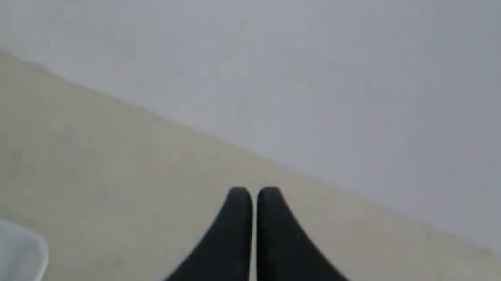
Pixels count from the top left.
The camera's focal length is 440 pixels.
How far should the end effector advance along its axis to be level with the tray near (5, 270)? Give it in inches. 8.0 inches
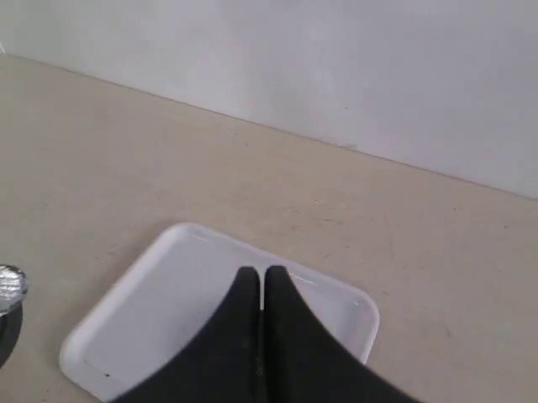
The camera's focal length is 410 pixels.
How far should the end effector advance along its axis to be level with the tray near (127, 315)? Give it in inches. 10.2 inches
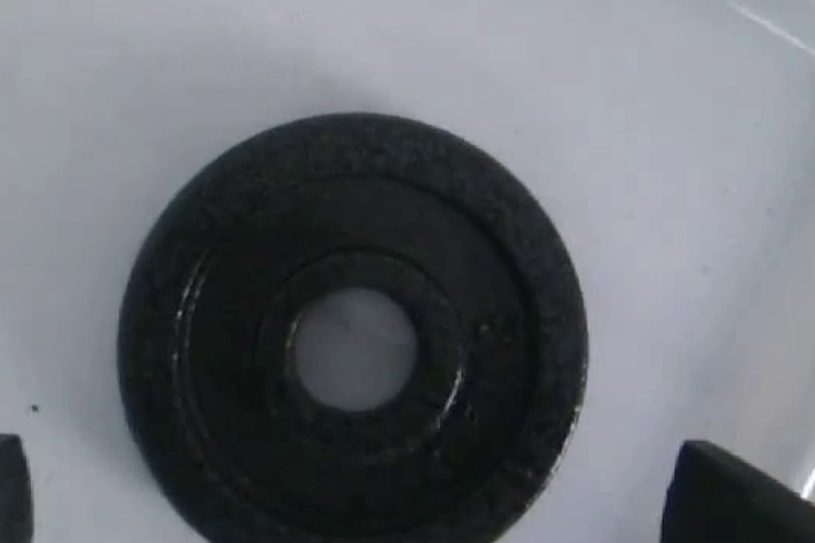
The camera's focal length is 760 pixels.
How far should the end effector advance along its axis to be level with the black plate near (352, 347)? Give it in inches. 1.8 inches
